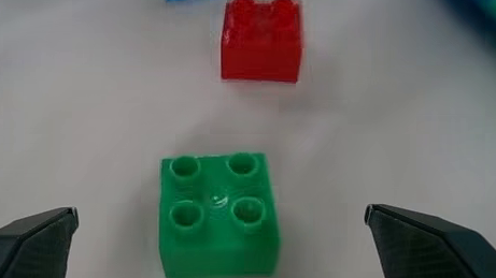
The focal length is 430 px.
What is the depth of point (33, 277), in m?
0.075
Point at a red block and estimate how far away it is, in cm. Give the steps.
Location: (264, 30)
Edge pixels: (222, 37), (302, 39)
Size in the image = sqrt((302 - 222)^2 + (39 - 37)^2) = 80 px
True size ≈ 3.1 cm
Distance = focal length * true size / size in the image = 430 * 3.1 / 80 = 16.7 cm
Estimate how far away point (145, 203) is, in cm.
14.3
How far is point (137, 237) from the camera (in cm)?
13.5
